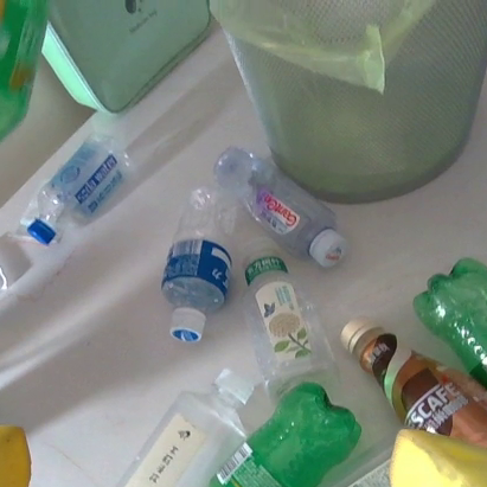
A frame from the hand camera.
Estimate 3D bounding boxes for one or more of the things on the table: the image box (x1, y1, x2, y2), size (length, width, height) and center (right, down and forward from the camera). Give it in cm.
clear bottle with beige label: [243, 238, 338, 401]; [15.4, 5.4, 6.3]; [3.3, 6.2, 40.4] cm
clear bottle with blue label: [162, 188, 237, 342]; [16.7, 5.9, 6.3]; [-3.6, 2.0, 46.1] cm
soda water bottle: [214, 148, 348, 268]; [17.5, 5.5, 5.2]; [3.4, -3.1, 48.4] cm

